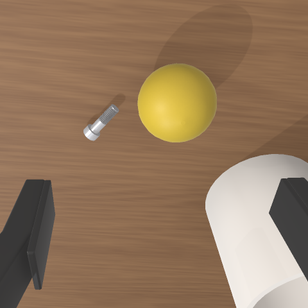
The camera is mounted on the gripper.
depth from camera for the bolt seen at (x=100, y=123)
Use meters.
0.189 m.
From the camera's viewpoint, is the mug seen at (x=258, y=236) closer in than the ball seen at (x=177, y=103)? True or false?
False.
For this image, determine the depth of the spot at (x=278, y=45). Use meters.
0.183 m.
